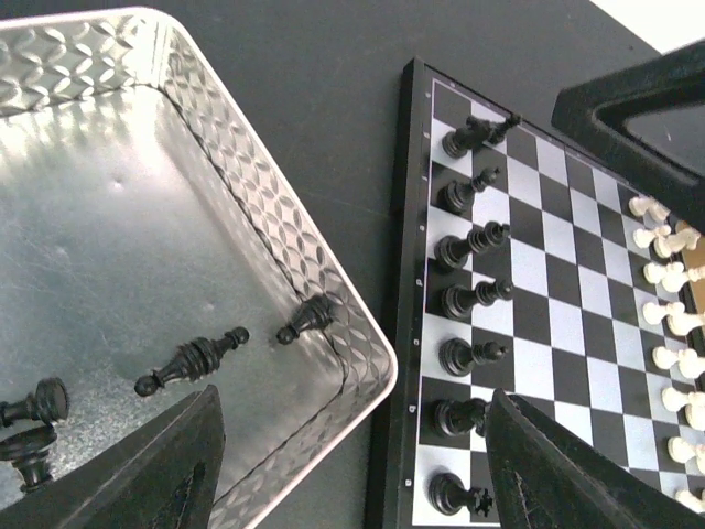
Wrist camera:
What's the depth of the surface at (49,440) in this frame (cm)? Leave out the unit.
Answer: 14
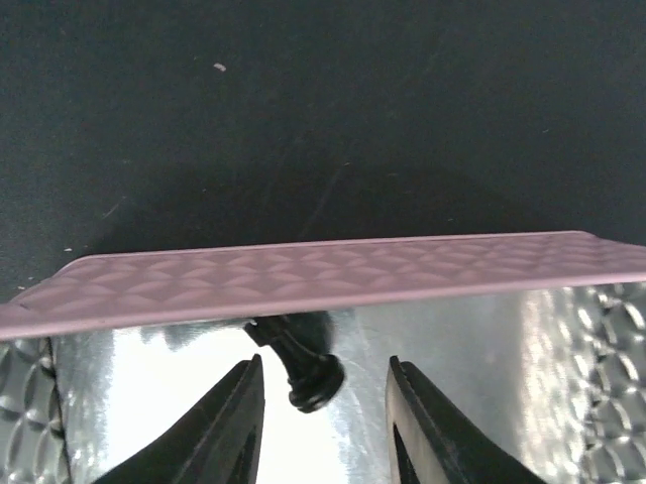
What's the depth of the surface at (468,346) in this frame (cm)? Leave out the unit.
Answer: 13
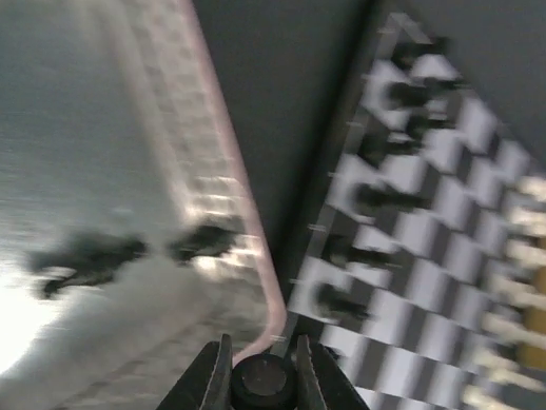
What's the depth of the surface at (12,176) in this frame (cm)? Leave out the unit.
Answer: 16
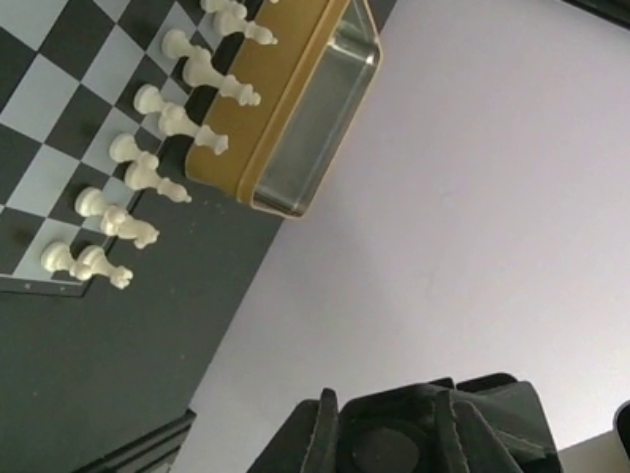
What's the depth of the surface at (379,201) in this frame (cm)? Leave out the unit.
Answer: 82
